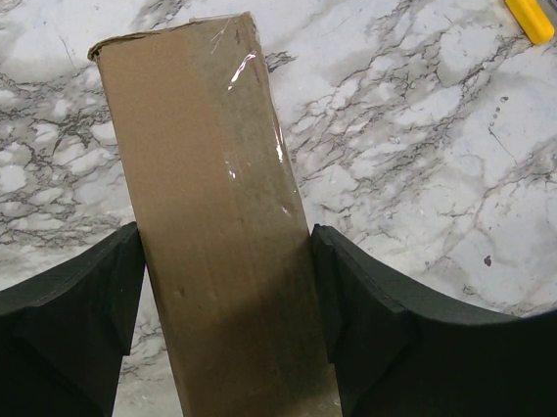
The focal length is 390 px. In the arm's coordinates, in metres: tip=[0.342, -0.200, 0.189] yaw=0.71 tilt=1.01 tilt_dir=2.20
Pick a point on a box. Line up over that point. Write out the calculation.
Box: at (209, 202)
Spot straight below the gripper: (229, 235)
Gap right in the image ≈ -0.008 m
Gap up in the image ≈ 0.011 m
Image right, in the arm's axes = (cos(yaw), sin(yaw)) = (cos(0.71), sin(0.71)) = (0.758, 0.652)
Image up, in the arm's axes = (-sin(yaw), cos(yaw)) = (-0.652, 0.758)
Move = gap right * image right + gap up * image up = -0.008 * (0.758, 0.652) + 0.011 * (-0.652, 0.758) = (-0.013, 0.003) m
New position = tip + move = (0.342, -0.200) + (-0.013, 0.003) = (0.329, -0.197) m
Distance to move = sqrt((-0.013)^2 + 0.003^2) = 0.013 m
Already lined up (within 0.02 m)? 0.013 < 0.02, so yes
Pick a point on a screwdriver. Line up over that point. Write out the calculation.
Screwdriver: at (520, 1)
Spot straight below the gripper: (229, 235)
Gap right in the image ≈ 0.290 m
Gap up in the image ≈ 0.222 m
Image right, in the arm's axes = (cos(yaw), sin(yaw)) = (cos(0.71), sin(0.71)) = (0.758, 0.652)
Image up, in the arm's axes = (-sin(yaw), cos(yaw)) = (-0.652, 0.758)
Move = gap right * image right + gap up * image up = 0.290 * (0.758, 0.652) + 0.222 * (-0.652, 0.758) = (0.075, 0.357) m
New position = tip + move = (0.342, -0.200) + (0.075, 0.357) = (0.417, 0.157) m
Distance to move = sqrt(0.075^2 + 0.357^2) = 0.365 m
Already lined up (within 0.02 m)? 0.365 >= 0.02, so no
